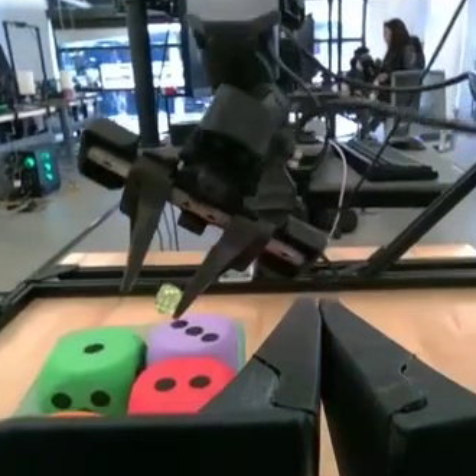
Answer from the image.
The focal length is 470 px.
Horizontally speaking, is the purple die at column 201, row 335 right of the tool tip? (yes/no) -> no
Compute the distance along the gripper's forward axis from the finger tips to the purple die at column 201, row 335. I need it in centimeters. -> 28.2 centimeters
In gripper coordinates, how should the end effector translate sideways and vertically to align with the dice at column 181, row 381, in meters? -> left: 0.084 meters; down: 0.180 meters
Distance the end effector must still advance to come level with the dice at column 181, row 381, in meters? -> 0.209 meters
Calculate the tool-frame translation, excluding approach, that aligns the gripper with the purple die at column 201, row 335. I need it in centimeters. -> left: 7.9 centimeters; down: 18.4 centimeters
